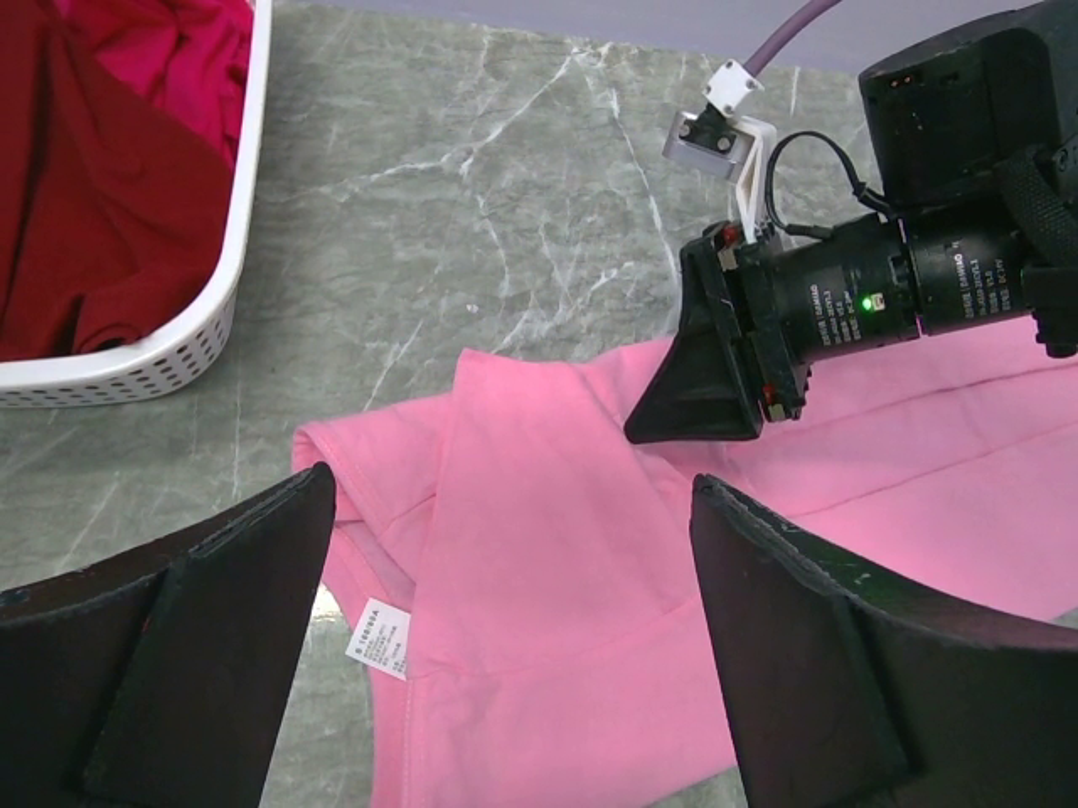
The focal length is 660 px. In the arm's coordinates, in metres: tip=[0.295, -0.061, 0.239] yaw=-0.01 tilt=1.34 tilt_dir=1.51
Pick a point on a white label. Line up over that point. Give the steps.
White label: at (379, 637)
Spot straight below the gripper: (442, 621)
Offset right in the picture ~ -0.030 m
Offset up in the picture ~ -0.008 m
Picture right, in the arm's axes = (cos(yaw), sin(yaw)) = (cos(-0.01), sin(-0.01)) = (1.000, -0.010)
Picture up, in the arm's axes = (-sin(yaw), cos(yaw)) = (0.010, 1.000)
Move = offset right * picture right + offset up * picture up = -0.030 * (1.000, -0.010) + (-0.008) * (0.010, 1.000) = (-0.030, -0.008) m
New position = tip + move = (0.295, -0.061) + (-0.030, -0.008) = (0.265, -0.069) m
Length of the move = sqrt((-0.030)**2 + (-0.008)**2) = 0.031 m
Lined up already (within 0.02 m)? 0.031 >= 0.02, so no
